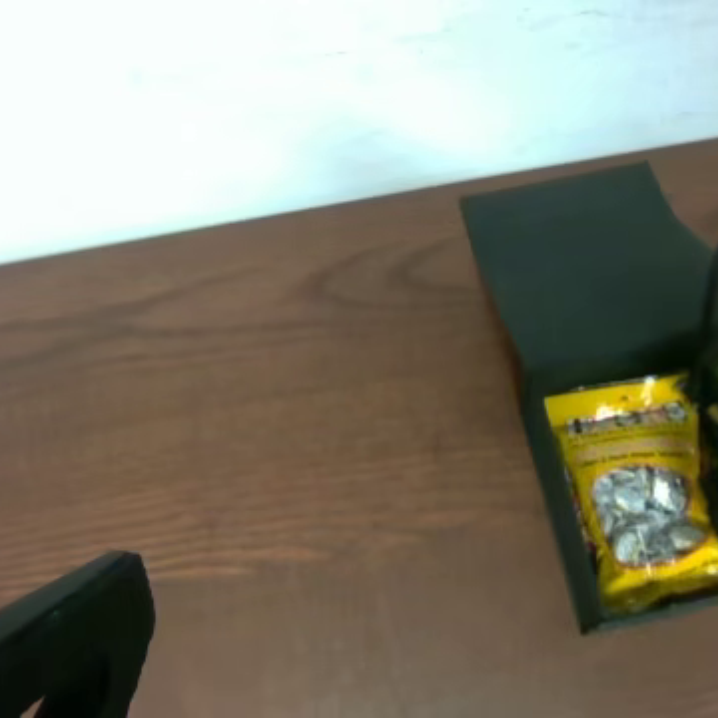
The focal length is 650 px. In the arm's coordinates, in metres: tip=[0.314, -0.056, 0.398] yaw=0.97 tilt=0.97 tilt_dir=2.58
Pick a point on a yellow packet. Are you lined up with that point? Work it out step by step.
Yellow packet: pixel (625, 425)
Going straight down, the gripper lands at: (466, 692)
Error right in the image ~ 0.116 m
Error up in the image ~ 0.169 m
Image right, in the arm's axes = (cos(yaw), sin(yaw)) = (cos(0.97), sin(0.97)) = (0.565, 0.825)
Image up, in the arm's axes = (-sin(yaw), cos(yaw)) = (-0.825, 0.565)
Move = error right * image right + error up * image up = 0.116 * (0.565, 0.825) + 0.169 * (-0.825, 0.565) = (-0.074, 0.191) m
Goal = tip + move = (0.314, -0.056) + (-0.074, 0.191) = (0.240, 0.135) m
Length of the move = sqrt((-0.074)**2 + 0.191**2) = 0.205 m
Lined up (within 0.02 m)? 0.205 >= 0.02, so no
